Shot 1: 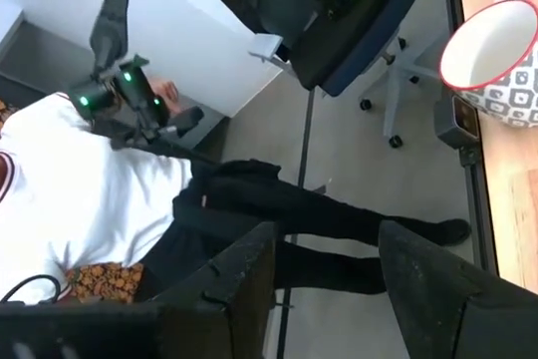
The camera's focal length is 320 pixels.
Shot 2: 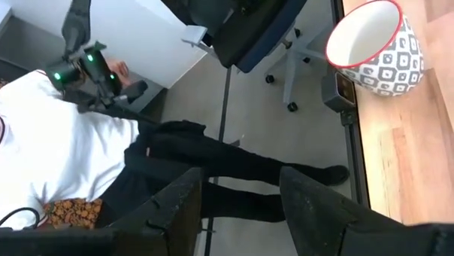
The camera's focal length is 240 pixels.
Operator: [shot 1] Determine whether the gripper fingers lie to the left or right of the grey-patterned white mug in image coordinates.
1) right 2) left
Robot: 2
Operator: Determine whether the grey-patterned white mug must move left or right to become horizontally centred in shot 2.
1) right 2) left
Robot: 2
